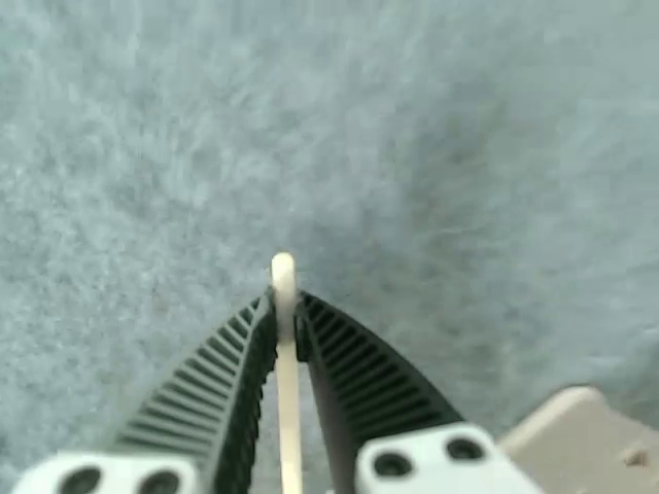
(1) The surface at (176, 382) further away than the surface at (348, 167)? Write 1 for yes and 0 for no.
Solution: 0
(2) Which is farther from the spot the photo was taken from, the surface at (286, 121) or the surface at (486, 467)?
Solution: That would be the surface at (286, 121).
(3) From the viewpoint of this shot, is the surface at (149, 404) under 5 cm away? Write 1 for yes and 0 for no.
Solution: 0
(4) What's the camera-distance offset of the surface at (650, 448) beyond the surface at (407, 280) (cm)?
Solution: It's 4.2 cm deeper.
